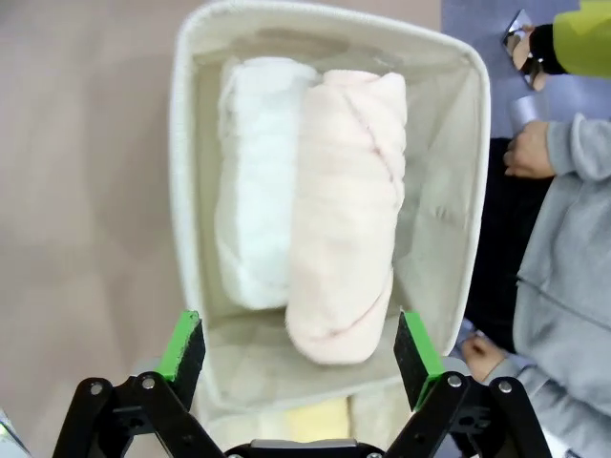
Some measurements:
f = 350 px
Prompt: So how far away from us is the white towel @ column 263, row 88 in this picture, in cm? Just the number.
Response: 23.3

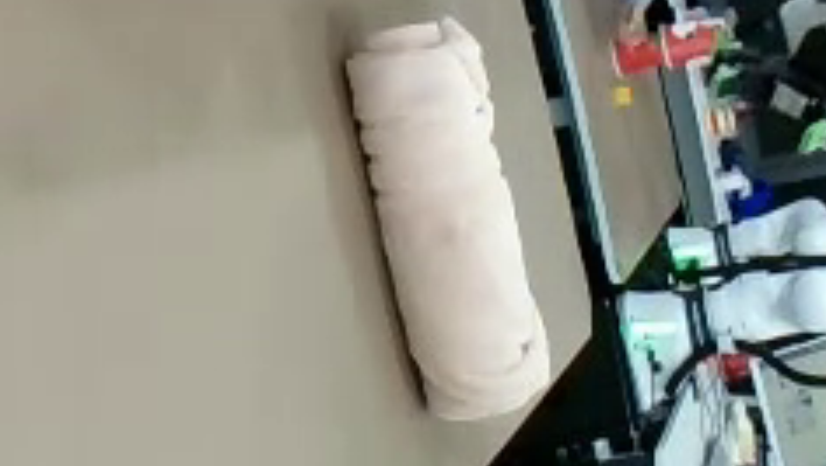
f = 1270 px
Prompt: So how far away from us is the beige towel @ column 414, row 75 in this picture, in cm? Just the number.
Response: 65.3

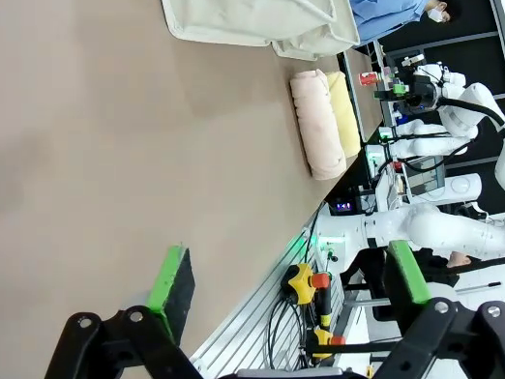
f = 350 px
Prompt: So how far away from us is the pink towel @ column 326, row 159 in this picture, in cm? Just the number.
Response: 67.0

